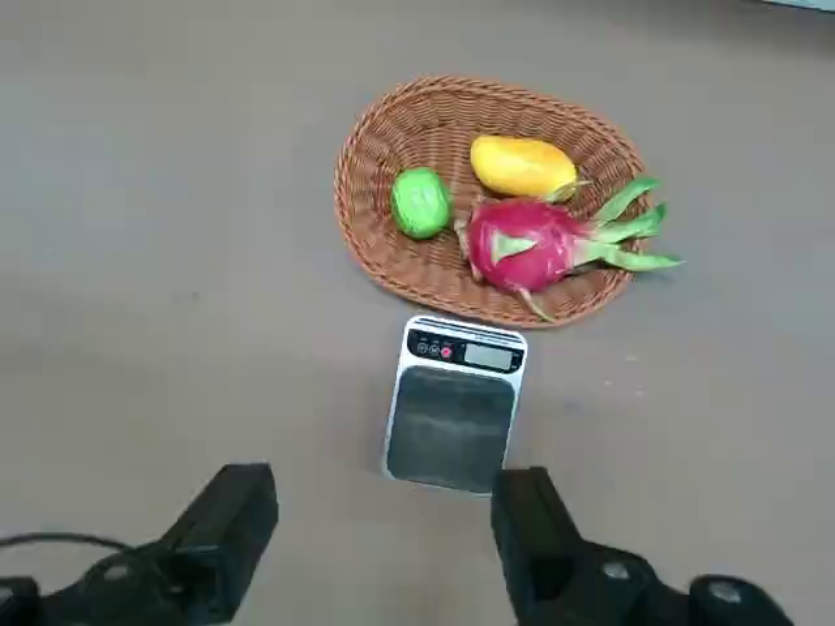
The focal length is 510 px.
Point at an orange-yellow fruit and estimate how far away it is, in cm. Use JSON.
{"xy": [522, 167], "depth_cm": 53.5}
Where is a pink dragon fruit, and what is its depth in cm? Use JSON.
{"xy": [522, 244], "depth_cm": 47.5}
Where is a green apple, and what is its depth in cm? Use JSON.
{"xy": [422, 201], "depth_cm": 52.5}
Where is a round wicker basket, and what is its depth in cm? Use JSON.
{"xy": [379, 150], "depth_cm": 57.7}
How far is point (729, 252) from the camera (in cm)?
59.9
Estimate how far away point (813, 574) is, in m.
0.628
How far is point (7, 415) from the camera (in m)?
0.646
